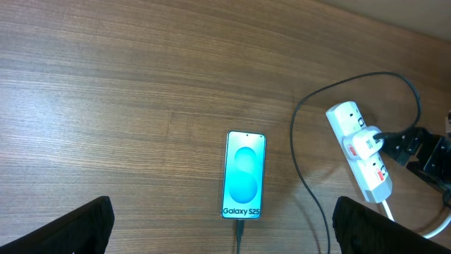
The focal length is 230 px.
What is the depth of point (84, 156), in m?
0.337
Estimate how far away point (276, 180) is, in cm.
41.6
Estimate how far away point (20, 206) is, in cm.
30.9
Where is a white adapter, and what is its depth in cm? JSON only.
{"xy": [361, 147], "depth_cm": 40.8}
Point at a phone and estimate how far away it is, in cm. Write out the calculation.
Location: (246, 144)
Endpoints: (241, 219), (246, 132)
Size in the image = √((246 - 241)² + (219 - 132)²) = 87 px
True size ≈ 14.6 cm
Distance from the camera = focal length · true size / size in the image = 230 · 14.6 / 87 = 38.6 cm
